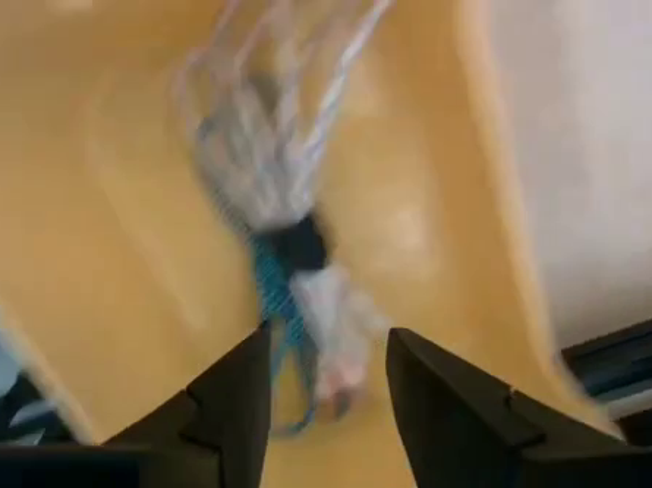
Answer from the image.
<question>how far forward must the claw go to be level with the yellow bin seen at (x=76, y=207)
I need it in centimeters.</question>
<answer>7.6</answer>
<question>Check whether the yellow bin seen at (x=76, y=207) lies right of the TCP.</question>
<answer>no</answer>
